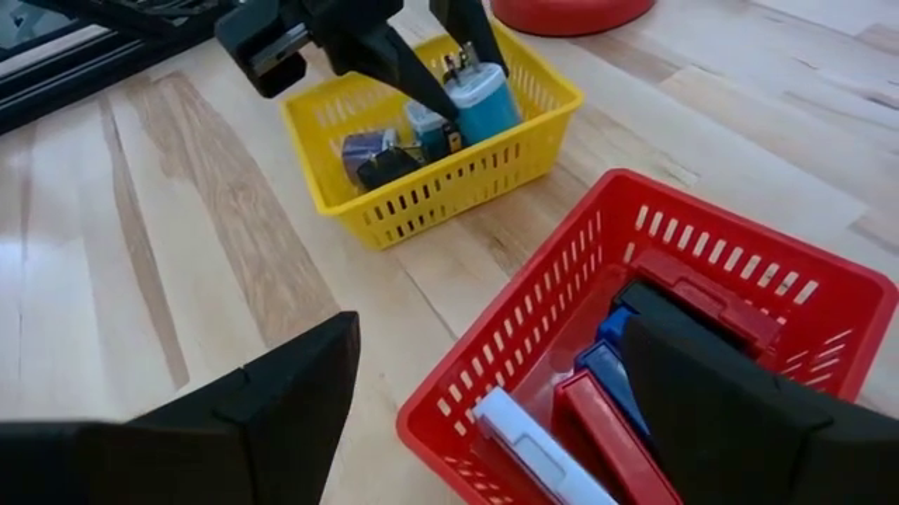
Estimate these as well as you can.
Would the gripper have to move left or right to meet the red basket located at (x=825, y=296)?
Right!

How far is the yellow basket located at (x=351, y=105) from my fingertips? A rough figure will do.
roughly 10 in

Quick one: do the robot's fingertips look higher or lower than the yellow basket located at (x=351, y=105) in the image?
Lower

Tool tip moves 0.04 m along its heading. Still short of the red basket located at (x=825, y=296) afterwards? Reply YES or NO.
YES

